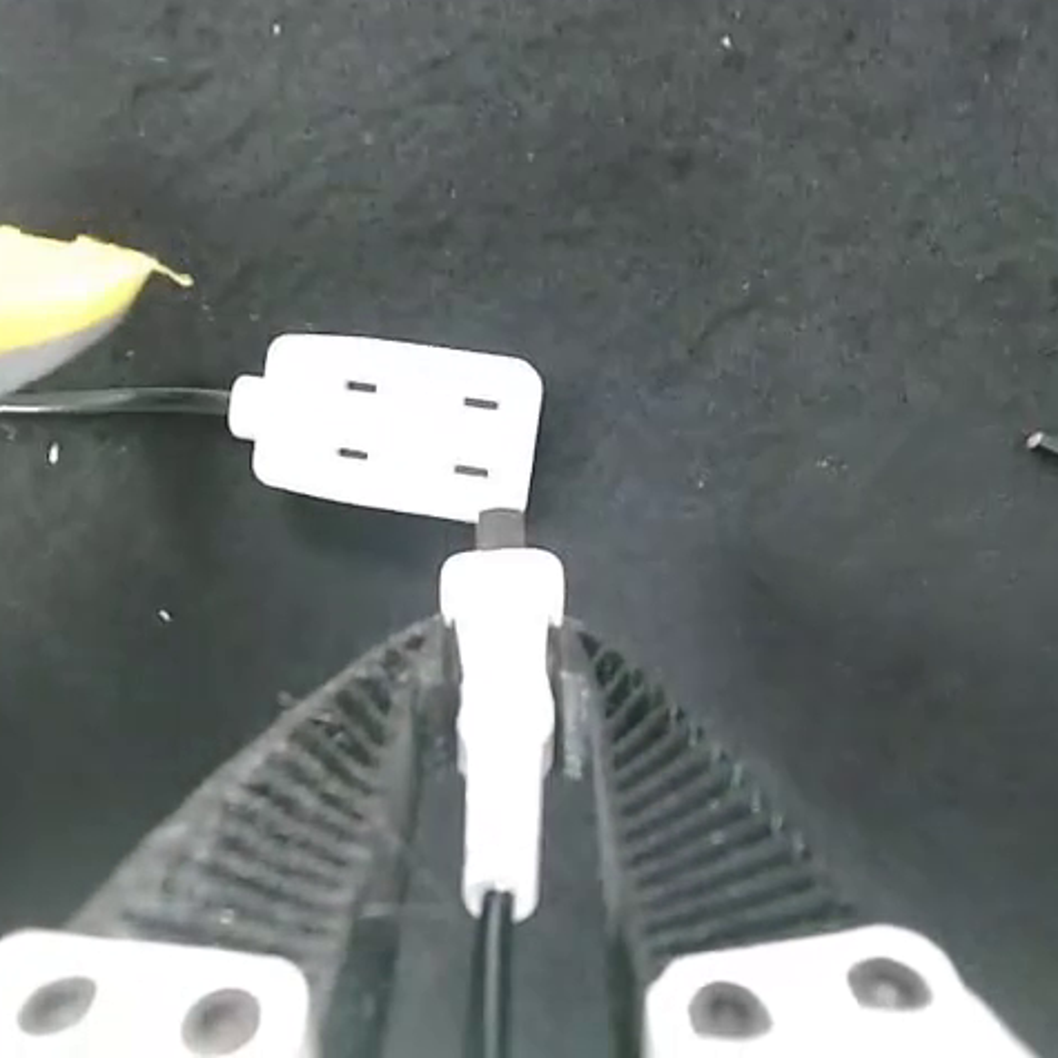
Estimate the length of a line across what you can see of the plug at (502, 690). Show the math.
Physical span ≈ 4.1 cm
Endpoints: (502, 551), (502, 889)
Apparent span = 889 - 551 = 338 px
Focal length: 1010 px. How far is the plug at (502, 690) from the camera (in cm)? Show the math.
Distance from the camera = focal length × physical span / apparent span = 1010 × 4.1 / 338 = 12.3 cm
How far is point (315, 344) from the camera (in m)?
0.182
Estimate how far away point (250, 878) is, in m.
0.085
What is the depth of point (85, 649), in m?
0.197
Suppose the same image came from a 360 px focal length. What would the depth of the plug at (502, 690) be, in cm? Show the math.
Distance from the camera = focal length × physical span / apparent span = 360 × 4.1 / 338 = 4.4 cm
